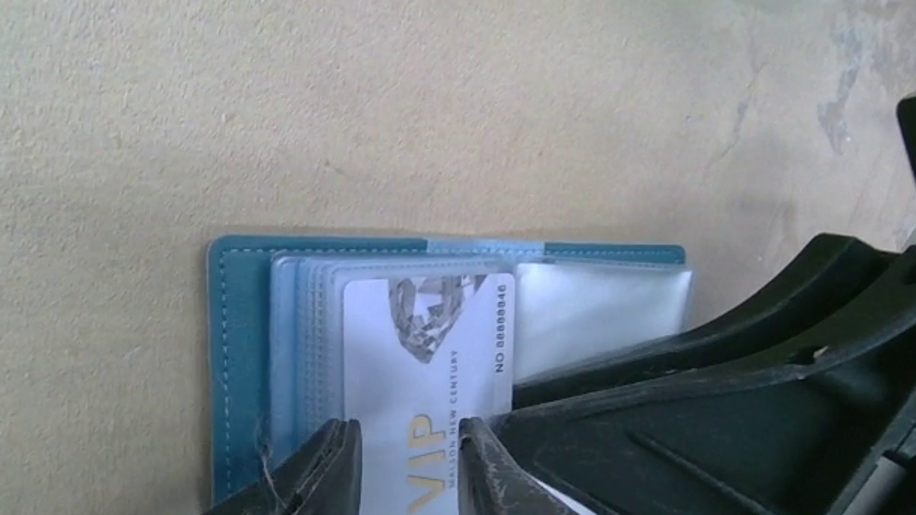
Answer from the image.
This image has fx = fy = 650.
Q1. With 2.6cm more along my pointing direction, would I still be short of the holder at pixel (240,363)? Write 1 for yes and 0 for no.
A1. 0

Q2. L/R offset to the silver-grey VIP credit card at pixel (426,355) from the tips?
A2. 0.4cm to the right

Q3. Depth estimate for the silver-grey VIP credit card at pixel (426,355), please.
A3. 16.7cm

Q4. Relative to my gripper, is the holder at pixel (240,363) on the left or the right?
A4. left

